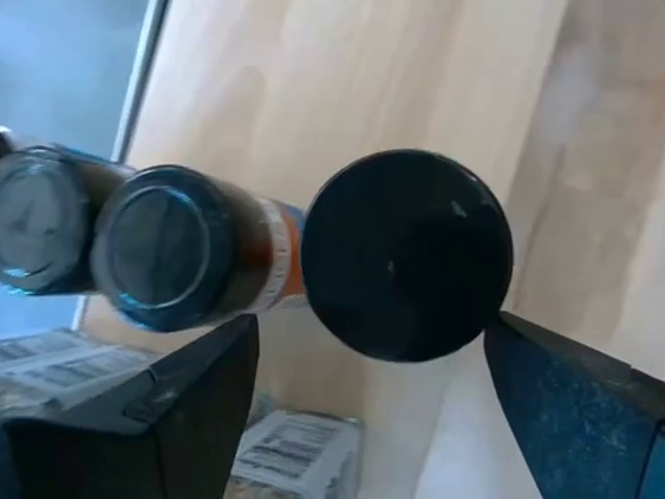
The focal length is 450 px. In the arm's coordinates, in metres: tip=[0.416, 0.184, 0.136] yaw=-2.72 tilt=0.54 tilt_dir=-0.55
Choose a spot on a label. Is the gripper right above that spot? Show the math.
Label: at (283, 293)
Where the gripper would land: (368, 331)
Offset right in the picture ≈ -0.035 m
Offset up in the picture ≈ 0.009 m
Picture right, in the arm's axes = (cos(yaw), sin(yaw)) = (cos(-2.72), sin(-2.72)) = (-0.912, -0.409)
Picture up, in the arm's axes = (-sin(yaw), cos(yaw)) = (0.409, -0.912)
Move = offset right · picture right + offset up · picture up = -0.035 · (-0.912, -0.409) + 0.009 · (0.409, -0.912) = (0.036, 0.006) m
New position = tip + move = (0.416, 0.184) + (0.036, 0.006) = (0.452, 0.190) m
Length of the move = √(0.036² + 0.006²) = 0.036 m
Lined up (within 0.02 m)? 0.036 ≥ 0.02, so no
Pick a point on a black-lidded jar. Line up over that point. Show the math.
Black-lidded jar: at (54, 185)
Where the gripper would land: (368, 331)
Offset right in the picture ≈ -0.087 m
Offset up in the picture ≈ 0.040 m
Picture right, in the arm's axes = (cos(yaw), sin(yaw)) = (cos(-2.72), sin(-2.72)) = (-0.912, -0.409)
Picture up, in the arm's axes = (-sin(yaw), cos(yaw)) = (0.409, -0.912)
Move = offset right · picture right + offset up · picture up = -0.087 · (-0.912, -0.409) + 0.040 · (0.409, -0.912) = (0.096, -0.001) m
New position = tip + move = (0.416, 0.184) + (0.096, -0.001) = (0.512, 0.183) m
Length of the move = √(0.096² + (-0.001)²) = 0.096 m
Lined up to begin with (within 0.02 m)? 0.096 ≥ 0.02, so no
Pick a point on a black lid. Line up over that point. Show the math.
Black lid: at (405, 234)
Where the gripper would land: (368, 331)
Offset right in the picture ≈ 0.012 m
Offset up in the picture ≈ 0.021 m
Picture right, in the arm's axes = (cos(yaw), sin(yaw)) = (cos(-2.72), sin(-2.72)) = (-0.912, -0.409)
Picture up, in the arm's axes = (-sin(yaw), cos(yaw)) = (0.409, -0.912)
Move = offset right · picture right + offset up · picture up = 0.012 · (-0.912, -0.409) + 0.021 · (0.409, -0.912) = (-0.002, -0.024) m
New position = tip + move = (0.416, 0.184) + (-0.002, -0.024) = (0.414, 0.160) m
Length of the move = √((-0.002)² + (-0.024)²) = 0.024 m
Lined up to begin with (within 0.02 m)? 0.024 ≥ 0.02, so no
